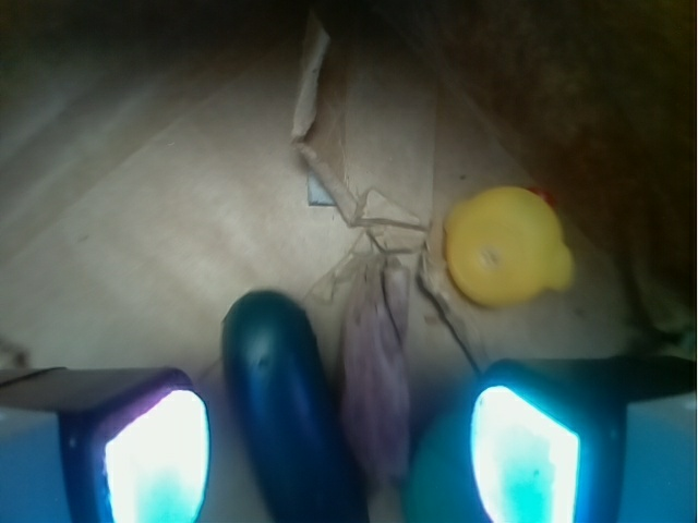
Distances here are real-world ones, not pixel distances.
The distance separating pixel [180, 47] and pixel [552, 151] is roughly 4.8 inches.
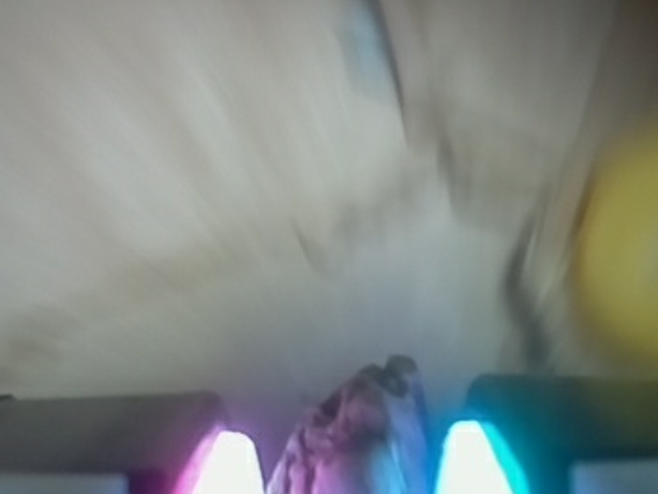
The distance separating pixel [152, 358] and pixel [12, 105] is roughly 1.7 inches.
